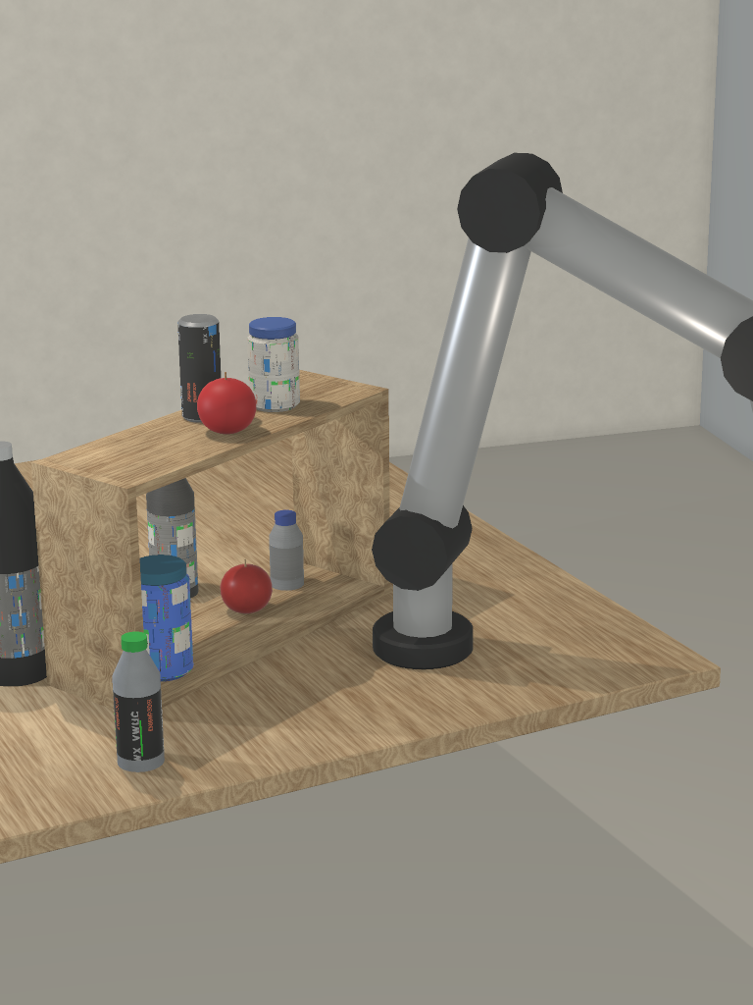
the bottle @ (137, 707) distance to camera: 7.6 ft
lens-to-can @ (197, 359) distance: 8.5 ft
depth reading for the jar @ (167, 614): 8.2 ft
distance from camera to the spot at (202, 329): 8.4 ft
